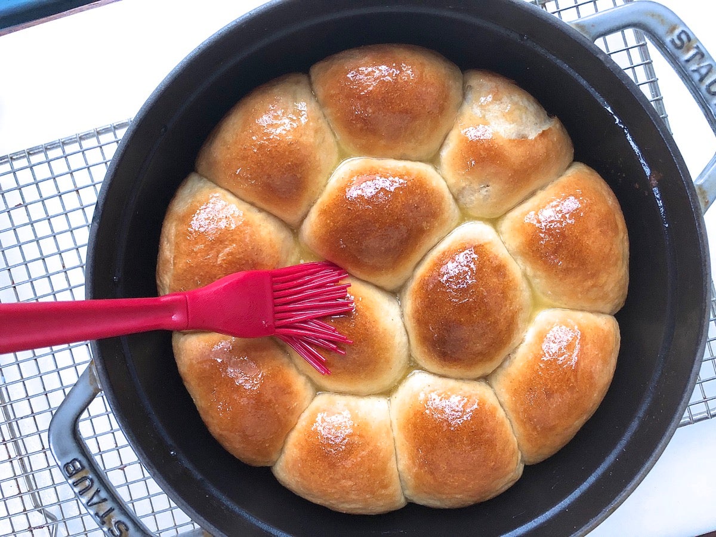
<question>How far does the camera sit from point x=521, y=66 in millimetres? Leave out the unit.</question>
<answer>412</answer>
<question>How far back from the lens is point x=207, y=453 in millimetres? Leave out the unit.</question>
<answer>428</answer>
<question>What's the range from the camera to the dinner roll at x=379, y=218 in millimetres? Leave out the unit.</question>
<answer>381</answer>
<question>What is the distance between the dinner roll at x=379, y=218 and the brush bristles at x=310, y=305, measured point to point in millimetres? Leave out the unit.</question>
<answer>52</answer>
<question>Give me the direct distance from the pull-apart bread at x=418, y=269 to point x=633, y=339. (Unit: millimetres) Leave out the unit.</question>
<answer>123</answer>
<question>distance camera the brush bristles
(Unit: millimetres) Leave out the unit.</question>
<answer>388</answer>
